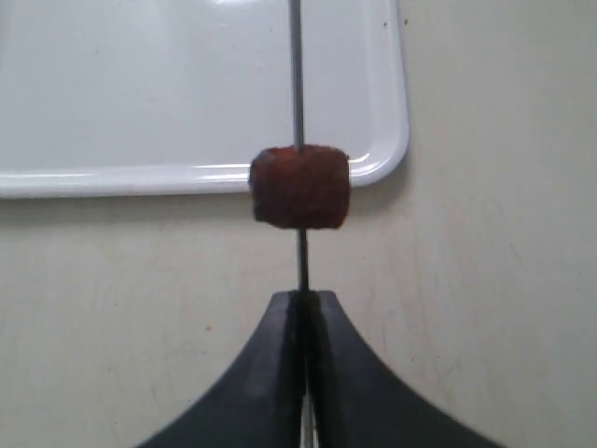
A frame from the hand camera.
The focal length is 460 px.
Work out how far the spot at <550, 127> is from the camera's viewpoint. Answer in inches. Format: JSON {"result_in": 9.9}
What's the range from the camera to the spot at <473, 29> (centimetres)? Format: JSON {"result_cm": 27.4}
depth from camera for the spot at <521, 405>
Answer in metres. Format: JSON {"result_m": 0.212}
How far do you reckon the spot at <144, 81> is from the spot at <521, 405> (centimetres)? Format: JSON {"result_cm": 26.0}
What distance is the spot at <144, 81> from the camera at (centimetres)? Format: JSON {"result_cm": 27.2}
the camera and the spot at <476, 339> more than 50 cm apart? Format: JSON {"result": false}
